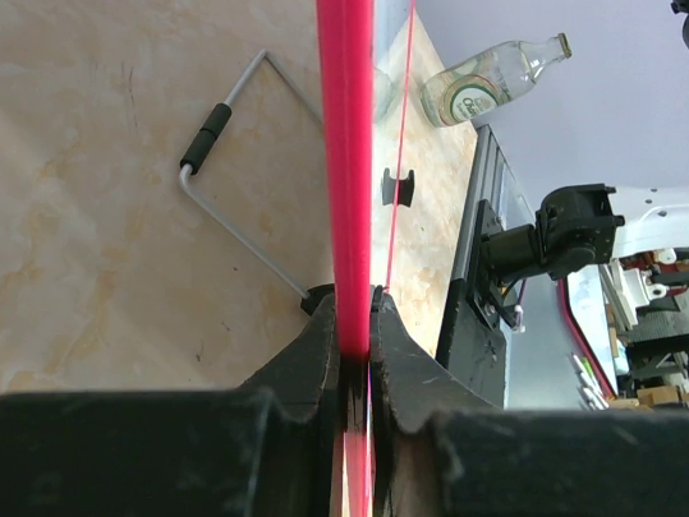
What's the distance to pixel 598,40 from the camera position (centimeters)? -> 69.8 centimeters
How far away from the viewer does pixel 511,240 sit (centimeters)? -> 58.1 centimeters
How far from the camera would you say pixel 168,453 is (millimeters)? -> 39 millimeters
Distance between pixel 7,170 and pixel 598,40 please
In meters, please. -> 0.768 meters
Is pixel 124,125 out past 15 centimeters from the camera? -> yep
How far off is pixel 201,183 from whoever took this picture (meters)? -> 0.257 meters
